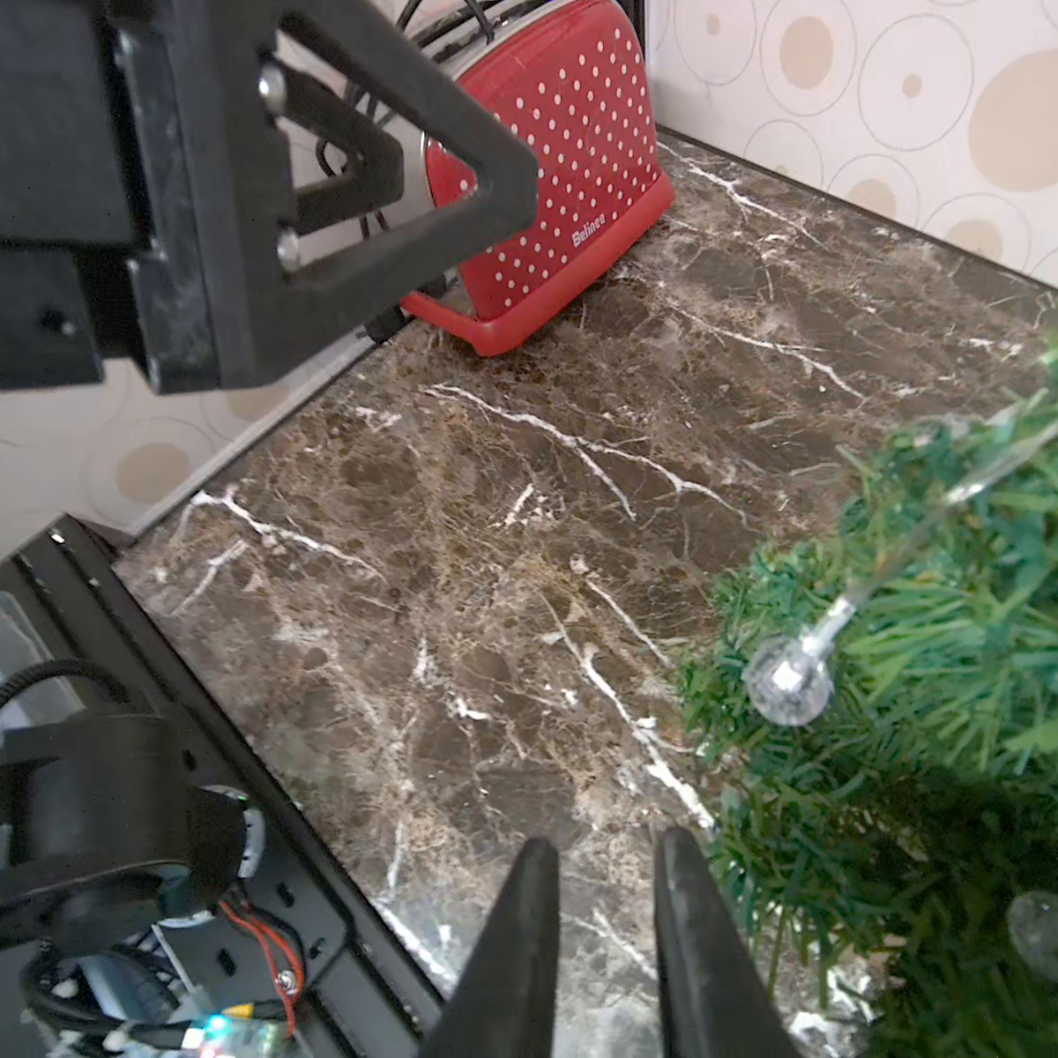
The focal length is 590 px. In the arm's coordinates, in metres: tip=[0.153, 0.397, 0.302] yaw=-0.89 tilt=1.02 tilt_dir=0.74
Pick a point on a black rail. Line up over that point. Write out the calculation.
Black rail: pixel (226, 748)
Where the gripper would land: (654, 906)
Error right in the image ~ -0.284 m
Error up in the image ~ 0.082 m
Image right, in the arm's axes = (cos(yaw), sin(yaw)) = (cos(-0.89), sin(-0.89)) = (0.629, -0.777)
Image up, in the arm's axes = (-sin(yaw), cos(yaw)) = (0.777, 0.629)
Move = error right * image right + error up * image up = -0.284 * (0.629, -0.777) + 0.082 * (0.777, 0.629) = (-0.115, 0.272) m
Target = tip + move = (0.153, 0.397) + (-0.115, 0.272) = (0.038, 0.669) m
Length of the move = sqrt((-0.115)**2 + 0.272**2) = 0.295 m
Lined up already (within 0.02 m)? 0.295 >= 0.02, so no
